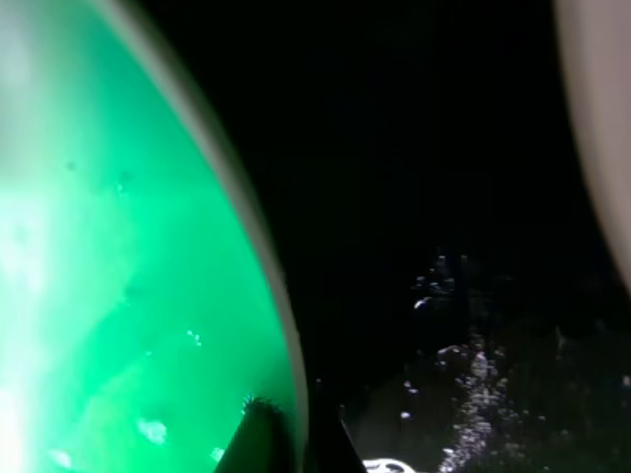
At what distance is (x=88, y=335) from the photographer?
0.100 metres

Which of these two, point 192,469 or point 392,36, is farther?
point 192,469

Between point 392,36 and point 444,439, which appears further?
point 444,439

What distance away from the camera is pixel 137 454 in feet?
0.362

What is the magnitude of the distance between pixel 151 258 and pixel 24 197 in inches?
1.03

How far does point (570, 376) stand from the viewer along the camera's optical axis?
0.079 metres

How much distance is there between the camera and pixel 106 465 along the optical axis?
0.115 meters

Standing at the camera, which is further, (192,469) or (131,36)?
(192,469)

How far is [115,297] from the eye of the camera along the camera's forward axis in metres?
0.094

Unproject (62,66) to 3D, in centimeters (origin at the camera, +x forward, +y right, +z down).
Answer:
(7.6, -3.9, -2.6)

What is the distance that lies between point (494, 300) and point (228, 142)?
46mm

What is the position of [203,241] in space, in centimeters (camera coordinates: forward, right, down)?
(8.3, -1.9, 0.1)

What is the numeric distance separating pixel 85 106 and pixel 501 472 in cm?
9.5

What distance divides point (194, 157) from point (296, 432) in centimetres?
5.0

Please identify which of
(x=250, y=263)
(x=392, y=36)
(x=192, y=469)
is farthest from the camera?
(x=192, y=469)

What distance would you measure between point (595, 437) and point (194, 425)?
0.238 feet

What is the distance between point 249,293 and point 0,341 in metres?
0.063

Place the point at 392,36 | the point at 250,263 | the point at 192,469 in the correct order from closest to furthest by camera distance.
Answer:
the point at 392,36 → the point at 250,263 → the point at 192,469

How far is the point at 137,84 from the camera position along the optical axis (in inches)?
2.96

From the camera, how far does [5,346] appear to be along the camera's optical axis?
0.350ft

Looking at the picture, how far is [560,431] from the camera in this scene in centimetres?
8.5

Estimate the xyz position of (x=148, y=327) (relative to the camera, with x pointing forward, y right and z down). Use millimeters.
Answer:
(95, -32, 17)

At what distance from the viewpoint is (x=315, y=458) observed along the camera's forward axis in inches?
2.75
